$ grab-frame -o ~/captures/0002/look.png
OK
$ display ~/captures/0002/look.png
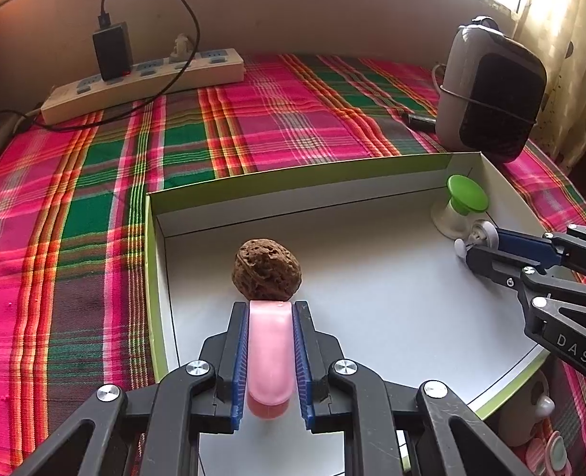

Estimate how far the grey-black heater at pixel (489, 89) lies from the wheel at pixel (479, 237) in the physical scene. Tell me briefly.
Around 14.5 cm.
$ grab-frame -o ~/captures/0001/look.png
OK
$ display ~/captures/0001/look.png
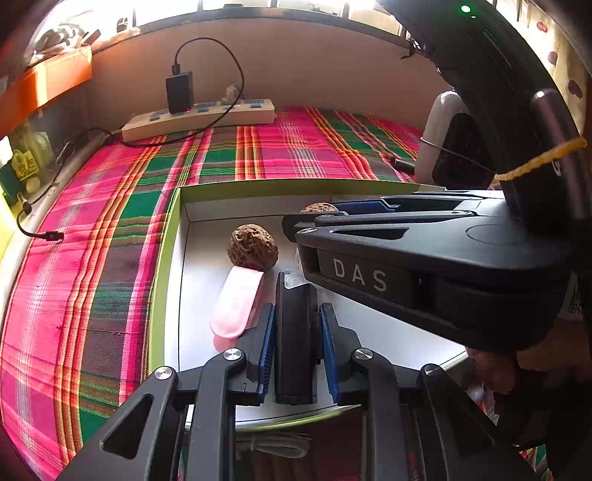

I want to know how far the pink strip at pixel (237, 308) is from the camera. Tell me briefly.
Looks like 10.4 cm.
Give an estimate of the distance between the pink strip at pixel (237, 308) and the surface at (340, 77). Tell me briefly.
Just about 48.1 cm.
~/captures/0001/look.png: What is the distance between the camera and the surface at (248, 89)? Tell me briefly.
Depth: 37.8 cm.
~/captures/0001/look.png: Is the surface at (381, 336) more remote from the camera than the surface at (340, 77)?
No.
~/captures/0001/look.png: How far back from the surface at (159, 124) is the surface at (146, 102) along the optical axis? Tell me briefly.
4.7 cm.
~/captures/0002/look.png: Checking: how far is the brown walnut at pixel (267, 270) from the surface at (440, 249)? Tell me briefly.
Roughly 12.0 cm.
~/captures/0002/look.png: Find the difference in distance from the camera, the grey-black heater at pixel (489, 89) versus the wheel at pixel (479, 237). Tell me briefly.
Estimated 3.2 cm.
